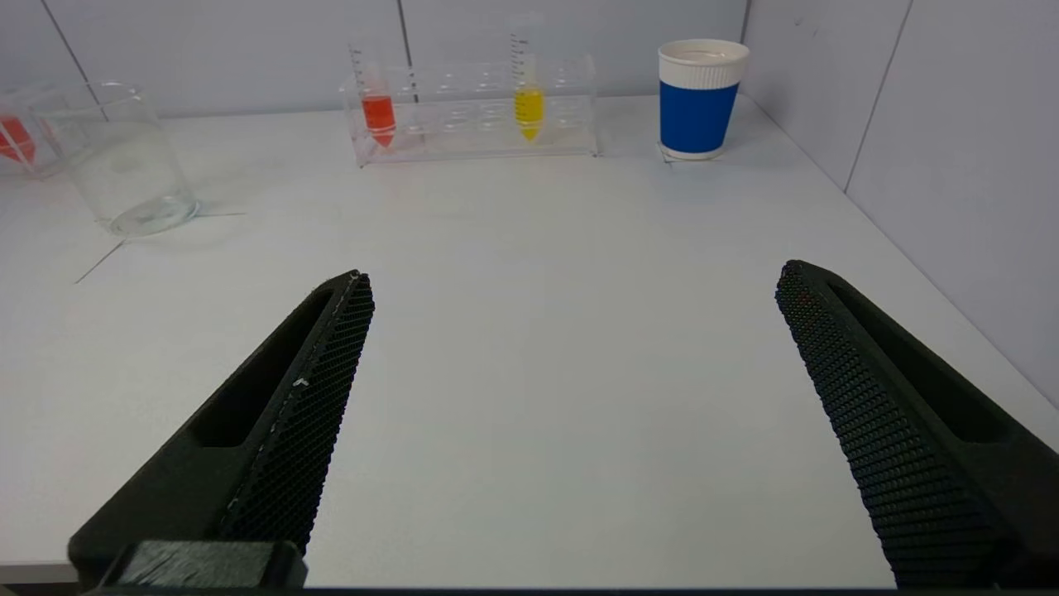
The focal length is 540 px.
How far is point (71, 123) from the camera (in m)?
0.38
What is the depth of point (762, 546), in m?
0.21
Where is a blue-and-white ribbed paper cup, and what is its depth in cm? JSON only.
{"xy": [700, 63], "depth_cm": 43.9}
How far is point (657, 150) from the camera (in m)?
0.52
